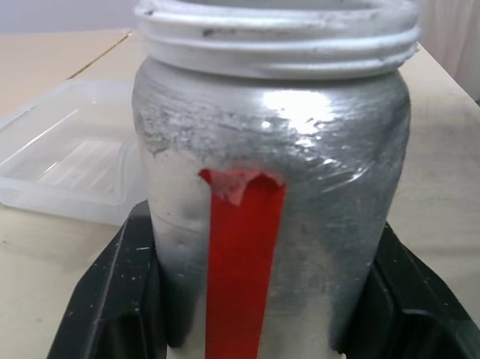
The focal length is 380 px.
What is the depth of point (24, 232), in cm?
21.4
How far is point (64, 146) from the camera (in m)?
0.29
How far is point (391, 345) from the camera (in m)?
0.06
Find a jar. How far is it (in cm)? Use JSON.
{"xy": [271, 79], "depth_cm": 5.4}
